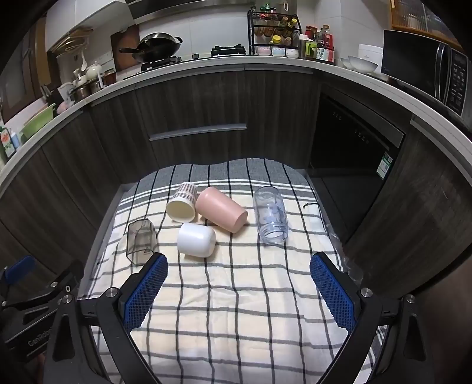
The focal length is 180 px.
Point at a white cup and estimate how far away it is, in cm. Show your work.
Pixel: (195, 240)
Edges: (193, 255), (199, 224)
Span in the image = √((199 - 193)² + (255 - 224)²) = 32 px
Physical span ≈ 6.4 cm
Depth = focal length × physical span / span in the image = 180 × 6.4 / 32 = 36.0 cm
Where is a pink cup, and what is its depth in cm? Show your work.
Pixel: (214, 204)
Edges: (199, 195), (242, 224)
Span in the image = √((242 - 199)² + (224 - 195)²) = 52 px
Physical span ≈ 11.8 cm
Depth = focal length × physical span / span in the image = 180 × 11.8 / 52 = 40.8 cm
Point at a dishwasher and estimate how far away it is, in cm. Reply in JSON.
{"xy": [356, 146], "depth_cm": 57.9}
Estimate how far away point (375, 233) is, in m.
0.507
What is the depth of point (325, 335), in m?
0.221
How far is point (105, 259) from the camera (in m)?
0.364
